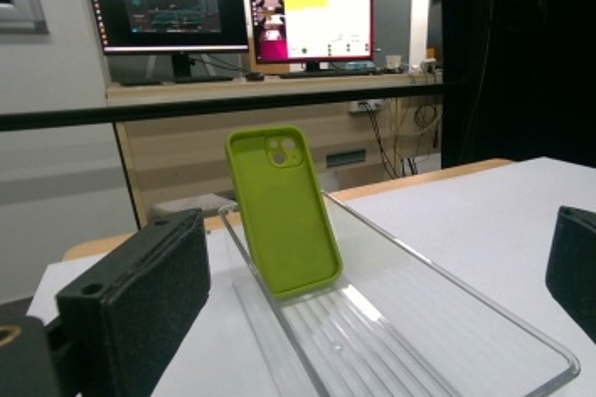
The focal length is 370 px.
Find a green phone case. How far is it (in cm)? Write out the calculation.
Location: (283, 212)
Edge pixels: (259, 130), (305, 290)
Size in the image = √((305 - 259)² + (290 - 130)²) = 166 px
Actual size ≈ 15.2 cm
Distance = focal length · actual size / size in the image = 370 · 15.2 / 166 = 33.9 cm
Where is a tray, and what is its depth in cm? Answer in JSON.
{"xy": [393, 337], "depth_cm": 26.5}
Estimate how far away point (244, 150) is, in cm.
33.3
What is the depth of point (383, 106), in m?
1.690
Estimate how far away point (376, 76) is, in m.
1.645
